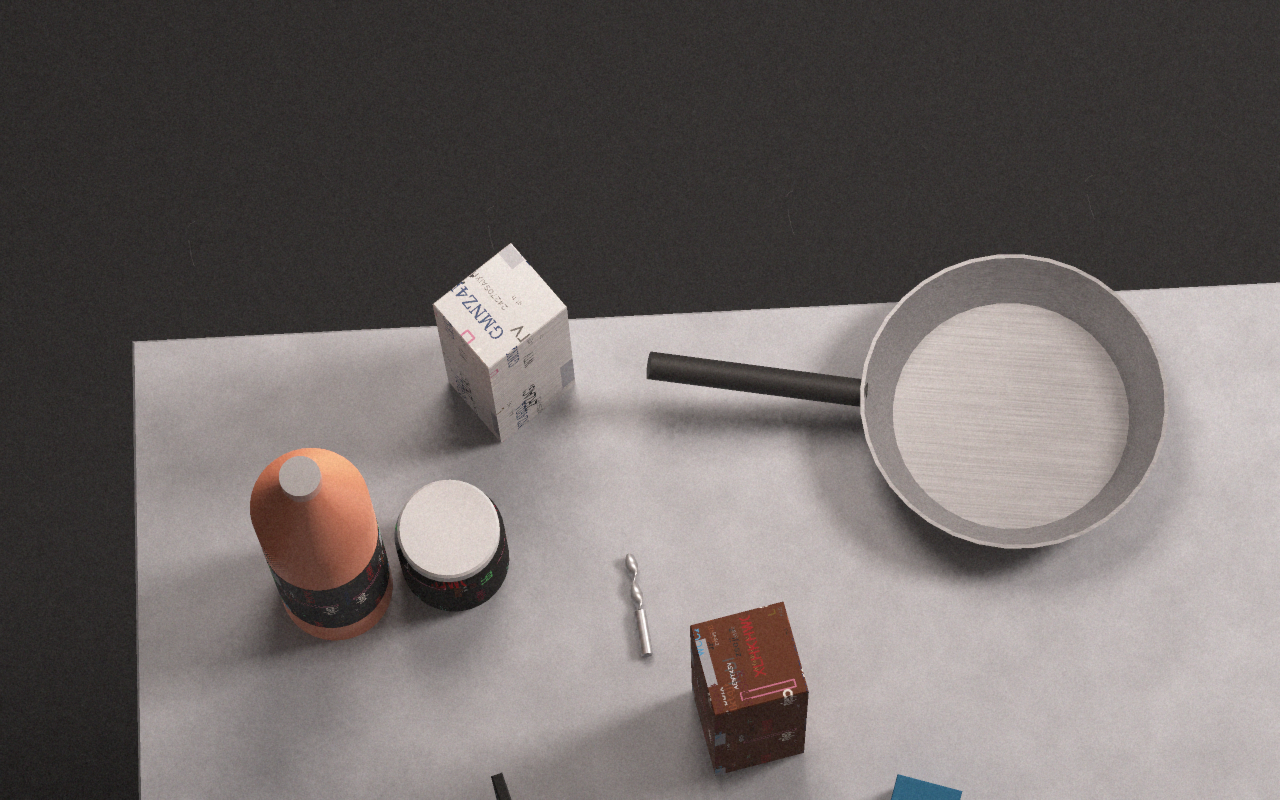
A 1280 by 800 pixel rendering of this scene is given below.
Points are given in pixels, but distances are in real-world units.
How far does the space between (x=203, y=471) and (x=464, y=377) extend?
0.754ft

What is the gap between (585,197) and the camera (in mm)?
4275

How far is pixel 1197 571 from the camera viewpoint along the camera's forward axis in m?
3.406

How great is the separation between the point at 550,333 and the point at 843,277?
0.987 m

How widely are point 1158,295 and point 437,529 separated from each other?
0.612m

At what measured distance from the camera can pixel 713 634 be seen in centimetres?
318.5

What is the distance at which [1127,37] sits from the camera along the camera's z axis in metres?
4.313

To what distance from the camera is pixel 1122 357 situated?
135.58 inches

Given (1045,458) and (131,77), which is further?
(131,77)

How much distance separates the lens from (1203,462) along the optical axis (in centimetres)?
343.2

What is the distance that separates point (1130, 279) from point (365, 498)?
1.263m

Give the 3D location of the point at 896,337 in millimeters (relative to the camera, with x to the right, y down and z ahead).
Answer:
(202, -49, 3438)

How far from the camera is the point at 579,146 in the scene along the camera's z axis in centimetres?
429.1

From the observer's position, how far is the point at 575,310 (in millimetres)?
4241

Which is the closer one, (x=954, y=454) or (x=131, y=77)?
(x=954, y=454)

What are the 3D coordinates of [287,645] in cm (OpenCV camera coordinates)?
(-27.4, 19.1, 340.3)

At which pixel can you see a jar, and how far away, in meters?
[452, 545], 3.323 meters
